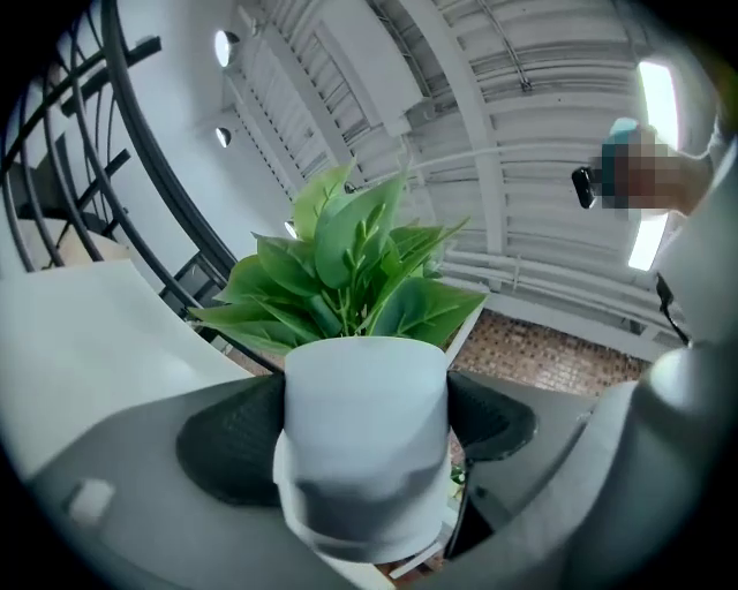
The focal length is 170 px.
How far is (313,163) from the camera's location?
3058 millimetres

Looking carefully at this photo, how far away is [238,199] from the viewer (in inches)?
165.42

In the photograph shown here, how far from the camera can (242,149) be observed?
12.338 feet

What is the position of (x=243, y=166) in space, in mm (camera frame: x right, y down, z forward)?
(-3775, -3816, 3982)

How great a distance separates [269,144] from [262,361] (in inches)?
185.81

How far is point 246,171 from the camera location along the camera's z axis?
407.4 cm

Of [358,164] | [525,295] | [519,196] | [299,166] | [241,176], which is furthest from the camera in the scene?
[241,176]

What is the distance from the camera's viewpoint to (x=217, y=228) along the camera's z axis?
4.065m

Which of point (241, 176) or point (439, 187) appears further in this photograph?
point (241, 176)

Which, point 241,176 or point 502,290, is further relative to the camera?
point 241,176

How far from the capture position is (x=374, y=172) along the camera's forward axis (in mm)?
2316

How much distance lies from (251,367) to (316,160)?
14.288 ft

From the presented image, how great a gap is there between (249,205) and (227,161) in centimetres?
156.1

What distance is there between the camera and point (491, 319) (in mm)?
1684

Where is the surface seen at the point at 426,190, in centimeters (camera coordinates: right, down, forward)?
(63.9, -110.5, 171.0)

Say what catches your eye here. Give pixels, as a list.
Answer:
- white flower pot (363,449)

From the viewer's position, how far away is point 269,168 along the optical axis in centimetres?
451.1

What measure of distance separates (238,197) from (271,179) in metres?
1.228
